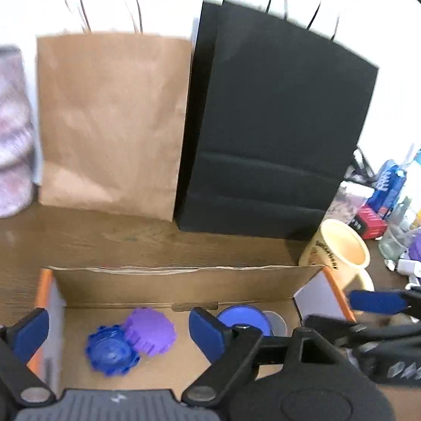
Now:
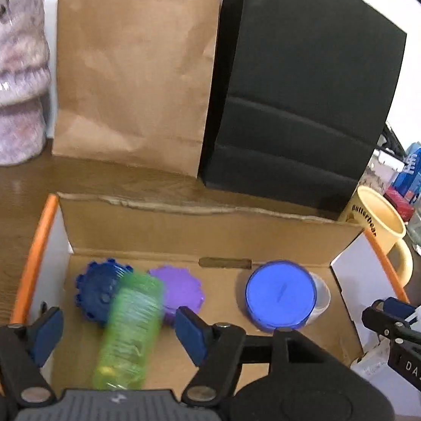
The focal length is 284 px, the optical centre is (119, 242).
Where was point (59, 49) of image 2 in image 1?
[41, 106]
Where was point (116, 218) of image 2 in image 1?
[100, 281]
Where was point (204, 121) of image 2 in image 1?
[177, 171]
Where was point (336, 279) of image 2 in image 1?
[298, 309]
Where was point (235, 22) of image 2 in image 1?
[205, 80]
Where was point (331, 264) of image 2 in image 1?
[294, 296]
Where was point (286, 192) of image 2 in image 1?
[255, 228]
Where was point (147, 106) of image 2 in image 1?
[124, 161]
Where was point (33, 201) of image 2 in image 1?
[28, 255]
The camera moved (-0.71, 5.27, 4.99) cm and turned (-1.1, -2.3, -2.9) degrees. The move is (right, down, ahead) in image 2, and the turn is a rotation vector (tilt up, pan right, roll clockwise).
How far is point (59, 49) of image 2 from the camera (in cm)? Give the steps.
Match in image 1: (41, 106)
Lens distortion: too large to triangulate
Depth ≈ 30.4 cm
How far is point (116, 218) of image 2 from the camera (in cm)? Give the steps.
Match in image 1: (100, 281)
Lens distortion: small
Corrected for the turn = (100, 281) rotated by (1.1, 2.3, 2.9) degrees = (110, 275)
Parallax in y = 275 − 218 = 57 px
Pixels from centre = 275 − 242 = 33 px
Depth = (focal length × move down − pixels from centre × move ahead) / parallax = (284 × 5.27 − 33 × 4.99) / 57 = (1496.68 − 164.67) / 57 = 1332.01 / 57 = 23.4 cm
